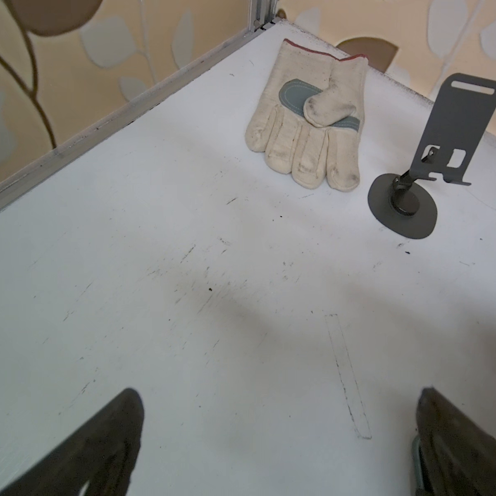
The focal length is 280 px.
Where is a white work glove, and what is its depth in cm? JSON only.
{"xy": [302, 153], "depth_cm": 30.3}
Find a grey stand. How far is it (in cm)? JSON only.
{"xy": [402, 203], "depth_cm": 31.2}
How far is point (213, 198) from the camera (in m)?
0.279
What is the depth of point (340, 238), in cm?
28.4
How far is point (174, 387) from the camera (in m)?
0.200
